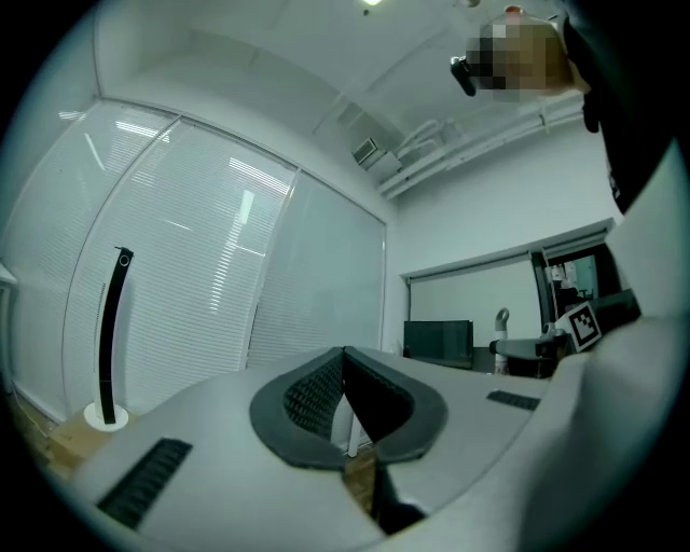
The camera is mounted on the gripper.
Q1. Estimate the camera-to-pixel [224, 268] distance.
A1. ~79.1 centimetres

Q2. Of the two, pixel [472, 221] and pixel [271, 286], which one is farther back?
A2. pixel [472, 221]

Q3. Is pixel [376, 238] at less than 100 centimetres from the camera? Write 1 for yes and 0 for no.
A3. 0

